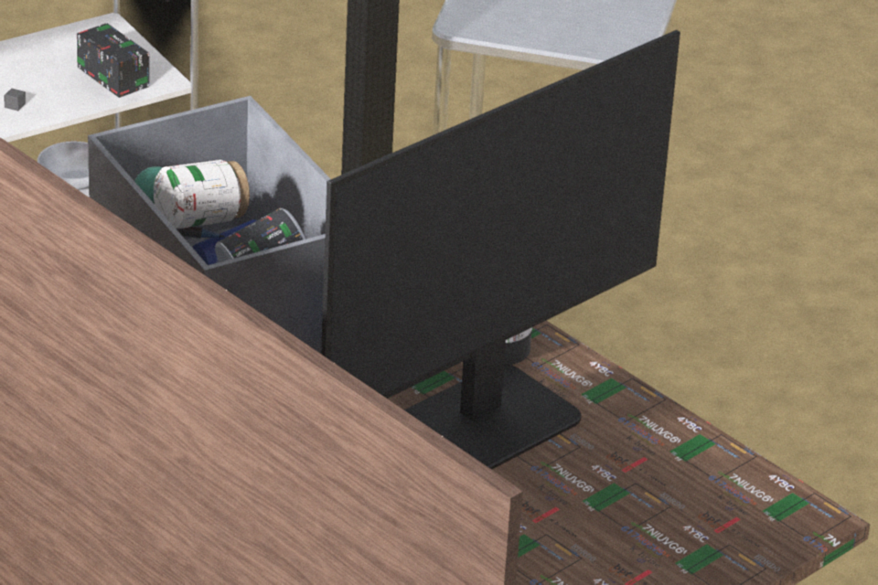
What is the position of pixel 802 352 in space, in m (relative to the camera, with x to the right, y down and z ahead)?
(0.706, 0.116, 6.186)

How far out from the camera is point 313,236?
14.999ft

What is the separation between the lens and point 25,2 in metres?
7.170

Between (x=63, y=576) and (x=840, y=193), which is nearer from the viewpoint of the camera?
(x=63, y=576)

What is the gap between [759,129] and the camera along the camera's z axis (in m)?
6.866

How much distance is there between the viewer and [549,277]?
4.339m

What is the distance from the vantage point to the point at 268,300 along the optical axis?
4373 mm

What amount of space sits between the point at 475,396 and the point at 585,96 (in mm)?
454

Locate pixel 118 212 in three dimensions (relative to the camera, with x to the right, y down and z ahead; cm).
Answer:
(-45.5, -11.4, 452.2)

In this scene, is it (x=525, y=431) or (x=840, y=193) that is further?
(x=840, y=193)

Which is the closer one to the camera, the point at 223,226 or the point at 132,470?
the point at 132,470

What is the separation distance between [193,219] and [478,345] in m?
0.459

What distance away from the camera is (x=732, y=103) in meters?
6.950

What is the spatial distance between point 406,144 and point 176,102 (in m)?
0.513

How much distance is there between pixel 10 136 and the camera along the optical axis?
558.5 centimetres

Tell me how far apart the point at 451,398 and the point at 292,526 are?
1.724 feet

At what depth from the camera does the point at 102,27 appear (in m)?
5.766
